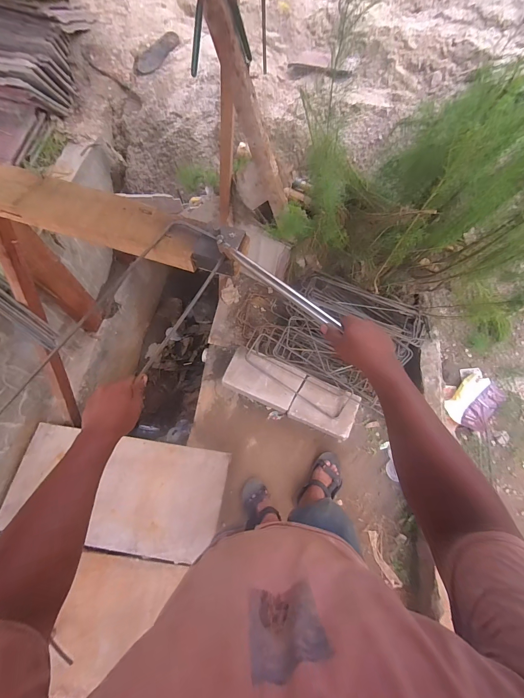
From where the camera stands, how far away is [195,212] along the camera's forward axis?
1369 mm

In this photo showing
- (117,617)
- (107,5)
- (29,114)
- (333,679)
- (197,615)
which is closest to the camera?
(333,679)

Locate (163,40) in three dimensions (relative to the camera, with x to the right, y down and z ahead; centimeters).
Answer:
(-44.6, -139.6, 139.8)

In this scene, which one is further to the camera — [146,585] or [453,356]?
[453,356]

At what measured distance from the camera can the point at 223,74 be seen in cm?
76.6

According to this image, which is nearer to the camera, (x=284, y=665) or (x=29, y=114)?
(x=284, y=665)

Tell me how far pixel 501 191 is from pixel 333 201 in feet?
1.606

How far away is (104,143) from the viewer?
138.5cm

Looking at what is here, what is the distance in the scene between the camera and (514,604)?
0.242 meters

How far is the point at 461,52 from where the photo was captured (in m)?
1.477

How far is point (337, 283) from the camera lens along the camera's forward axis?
4.688 ft

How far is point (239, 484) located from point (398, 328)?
0.941m

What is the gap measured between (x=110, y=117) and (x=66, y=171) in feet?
1.238

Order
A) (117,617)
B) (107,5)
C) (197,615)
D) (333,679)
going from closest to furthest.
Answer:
1. (333,679)
2. (197,615)
3. (117,617)
4. (107,5)

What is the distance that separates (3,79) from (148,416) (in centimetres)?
167.4

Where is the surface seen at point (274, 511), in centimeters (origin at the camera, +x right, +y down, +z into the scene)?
(5.1, 64.1, 121.7)

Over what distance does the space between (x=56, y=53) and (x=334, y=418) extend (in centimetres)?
187.3

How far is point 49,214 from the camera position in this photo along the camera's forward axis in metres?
0.685

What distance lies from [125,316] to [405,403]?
1674 mm

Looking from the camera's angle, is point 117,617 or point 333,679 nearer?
point 333,679

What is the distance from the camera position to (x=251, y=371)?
4.645 feet

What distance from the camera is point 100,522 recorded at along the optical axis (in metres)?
1.109

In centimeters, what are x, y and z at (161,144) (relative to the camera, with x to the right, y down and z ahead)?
(-45.4, -92.5, 139.5)
